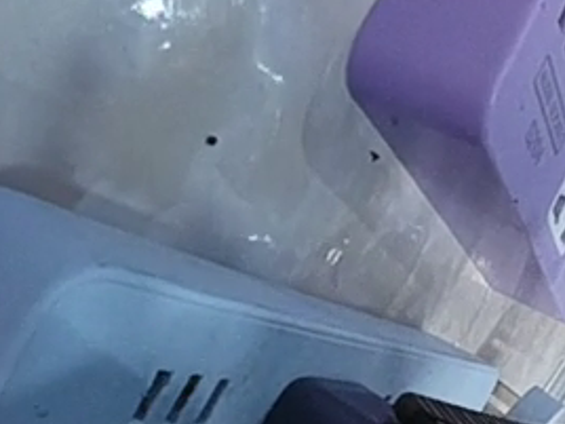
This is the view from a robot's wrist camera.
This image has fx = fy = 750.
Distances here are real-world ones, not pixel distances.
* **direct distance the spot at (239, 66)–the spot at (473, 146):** 45 millimetres
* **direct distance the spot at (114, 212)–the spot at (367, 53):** 57 millimetres
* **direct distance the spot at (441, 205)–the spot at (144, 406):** 113 millimetres
